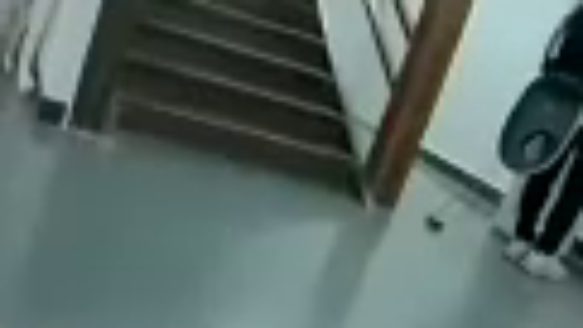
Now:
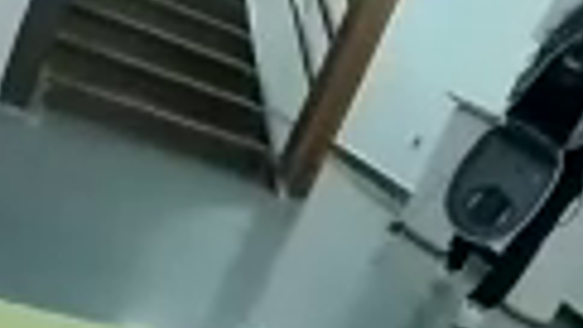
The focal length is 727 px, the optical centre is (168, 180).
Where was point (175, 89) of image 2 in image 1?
[252, 102]
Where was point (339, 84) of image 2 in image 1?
[421, 85]
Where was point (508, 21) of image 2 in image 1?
out of view
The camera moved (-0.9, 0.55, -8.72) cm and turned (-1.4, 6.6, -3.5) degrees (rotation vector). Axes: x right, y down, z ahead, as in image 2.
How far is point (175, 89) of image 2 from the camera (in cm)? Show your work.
In image 1: (252, 102)
Lens distortion: small
With the camera's turn undone = (252, 102) rotated by (1.4, -6.6, 3.5) degrees = (173, 87)
Parallax in x = 173 - 175 = -2 px, too small to triangulate
Depth by eye ≈ 333.4 cm
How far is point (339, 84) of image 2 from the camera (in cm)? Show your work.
In image 1: (421, 85)
Lens distortion: too large to triangulate
Depth by eye ≈ 317.8 cm
